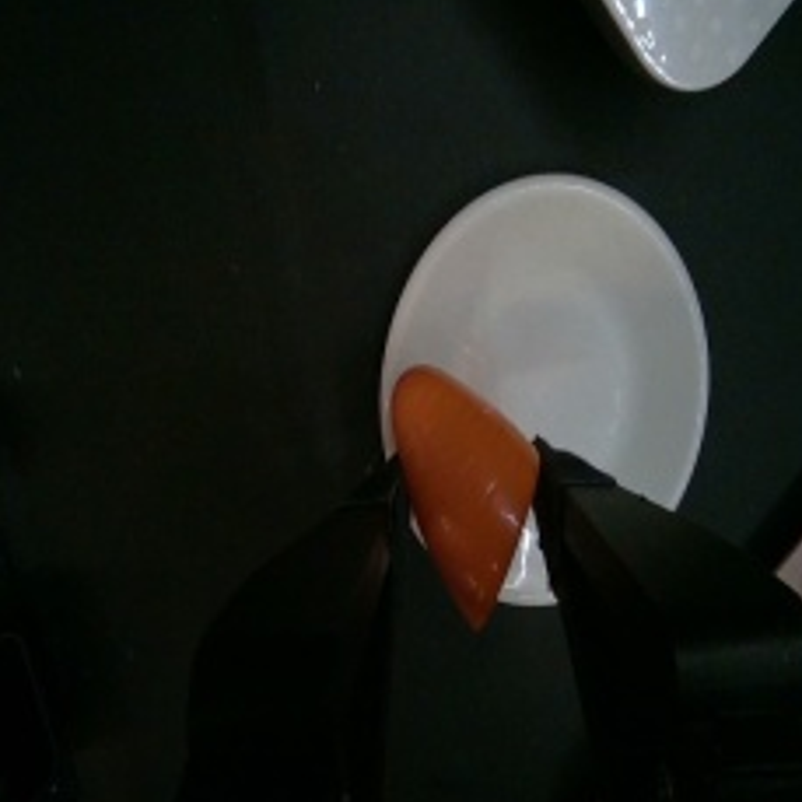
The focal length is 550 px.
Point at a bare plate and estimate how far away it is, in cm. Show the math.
Location: (628, 316)
Edges: (405, 300), (704, 357)
Apparent size = sqrt((704 - 405)^2 + (357 - 300)^2) = 304 px
Actual size: about 9.6 cm
Depth = focal length * actual size / apparent size = 550 * 9.6 / 304 = 17.4 cm
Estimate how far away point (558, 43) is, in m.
0.17
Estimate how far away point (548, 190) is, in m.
0.16
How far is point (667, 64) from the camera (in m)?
0.13
